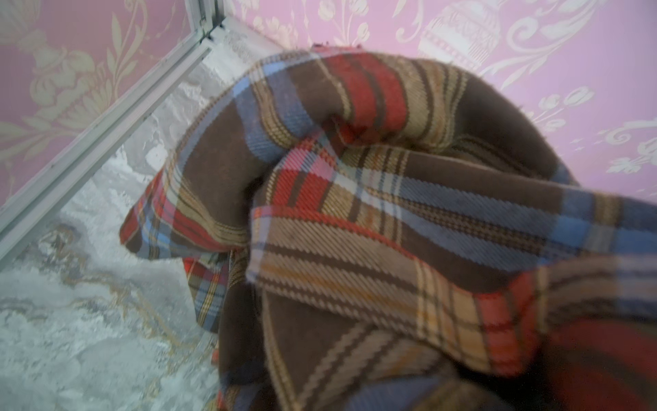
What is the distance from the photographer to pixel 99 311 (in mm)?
185

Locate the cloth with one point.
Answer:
(356, 213)

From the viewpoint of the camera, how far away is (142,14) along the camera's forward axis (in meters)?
0.269

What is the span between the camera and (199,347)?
19.7 cm

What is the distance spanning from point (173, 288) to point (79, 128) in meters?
0.213

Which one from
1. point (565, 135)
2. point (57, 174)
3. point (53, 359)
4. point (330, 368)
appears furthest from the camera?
point (565, 135)

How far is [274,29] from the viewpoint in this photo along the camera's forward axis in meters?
0.344

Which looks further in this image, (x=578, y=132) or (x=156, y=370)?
(x=578, y=132)

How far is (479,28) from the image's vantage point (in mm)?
254

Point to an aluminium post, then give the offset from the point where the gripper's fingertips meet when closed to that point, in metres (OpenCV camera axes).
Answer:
(107, 114), offset (-0.266, -0.150, 0.186)

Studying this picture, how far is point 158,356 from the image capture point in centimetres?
18.8

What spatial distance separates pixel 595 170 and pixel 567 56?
185mm

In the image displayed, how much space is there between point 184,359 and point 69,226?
0.471ft

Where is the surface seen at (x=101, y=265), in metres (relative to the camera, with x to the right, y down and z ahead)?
(-0.190, 0.051, 0.194)

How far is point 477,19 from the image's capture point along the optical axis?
9.77 inches

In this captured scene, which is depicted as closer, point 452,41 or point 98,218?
point 98,218

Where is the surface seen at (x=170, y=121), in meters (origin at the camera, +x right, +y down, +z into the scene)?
(-0.170, -0.082, 0.252)

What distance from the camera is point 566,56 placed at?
0.245 metres

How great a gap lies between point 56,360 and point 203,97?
25.2 cm
